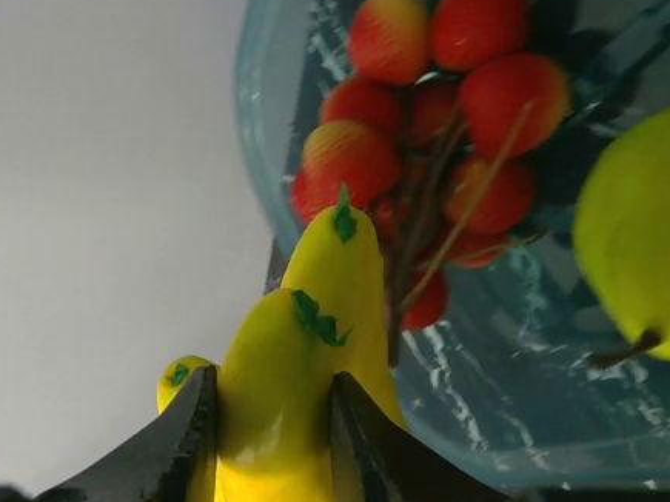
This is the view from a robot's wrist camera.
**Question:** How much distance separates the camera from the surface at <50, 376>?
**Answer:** around 51.2 centimeters

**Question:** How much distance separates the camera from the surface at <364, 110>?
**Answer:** around 27.7 centimeters

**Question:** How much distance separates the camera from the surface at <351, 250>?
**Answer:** around 15.4 centimeters

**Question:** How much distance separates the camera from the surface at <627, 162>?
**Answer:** around 19.0 centimeters

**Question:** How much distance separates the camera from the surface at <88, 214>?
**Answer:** around 40.7 centimeters

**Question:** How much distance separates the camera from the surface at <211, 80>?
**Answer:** around 39.3 centimeters

